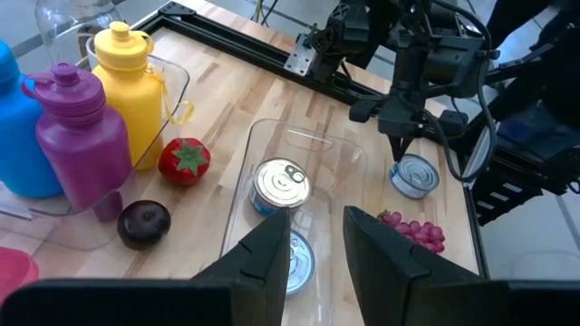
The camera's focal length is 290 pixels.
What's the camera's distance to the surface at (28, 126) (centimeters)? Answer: Its depth is about 27.4cm.
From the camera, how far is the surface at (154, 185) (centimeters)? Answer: Approximately 40.7cm.
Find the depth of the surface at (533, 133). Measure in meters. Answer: 0.647m or so.
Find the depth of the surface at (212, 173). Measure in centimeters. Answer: I'd say 44.8cm.
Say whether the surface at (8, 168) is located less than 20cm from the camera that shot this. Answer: no
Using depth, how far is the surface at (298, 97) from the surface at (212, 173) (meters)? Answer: roughly 0.277m
